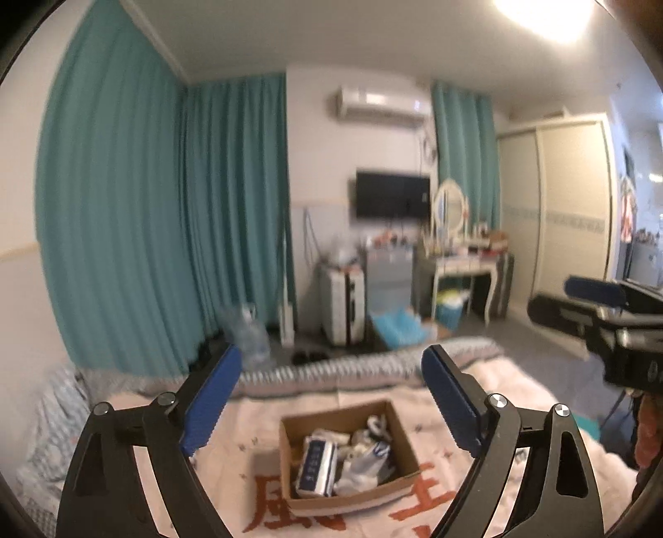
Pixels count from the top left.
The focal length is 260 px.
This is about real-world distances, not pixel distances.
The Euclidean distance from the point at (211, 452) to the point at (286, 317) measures 1.8 m.
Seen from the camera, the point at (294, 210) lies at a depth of 2.1 m.
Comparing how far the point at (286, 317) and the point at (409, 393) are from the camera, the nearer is the point at (409, 393).
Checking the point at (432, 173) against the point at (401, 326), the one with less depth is the point at (401, 326).
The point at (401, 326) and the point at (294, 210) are 1.3 m apart.
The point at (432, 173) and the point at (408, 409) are 2.3 m apart.
